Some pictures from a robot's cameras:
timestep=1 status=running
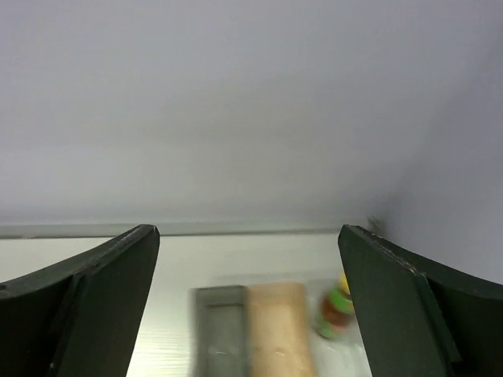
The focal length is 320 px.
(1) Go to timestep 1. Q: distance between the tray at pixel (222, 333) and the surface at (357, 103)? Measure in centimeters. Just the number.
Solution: 39.1
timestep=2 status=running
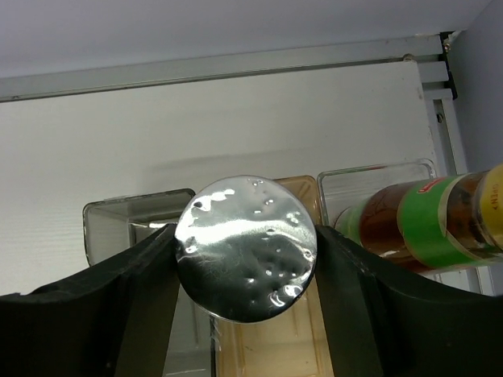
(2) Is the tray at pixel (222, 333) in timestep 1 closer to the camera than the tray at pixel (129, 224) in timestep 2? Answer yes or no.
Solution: no
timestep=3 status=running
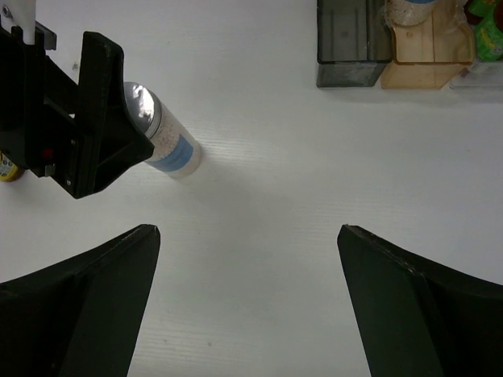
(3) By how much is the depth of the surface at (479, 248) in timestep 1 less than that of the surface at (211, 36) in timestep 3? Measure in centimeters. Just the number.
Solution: 6.8
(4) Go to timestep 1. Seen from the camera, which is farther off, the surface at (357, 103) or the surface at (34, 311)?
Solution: surface at (357, 103)
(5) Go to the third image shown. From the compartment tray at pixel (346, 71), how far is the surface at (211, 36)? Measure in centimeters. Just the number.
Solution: 19.6
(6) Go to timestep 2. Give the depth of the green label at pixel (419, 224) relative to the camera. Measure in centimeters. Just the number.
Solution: 13.0
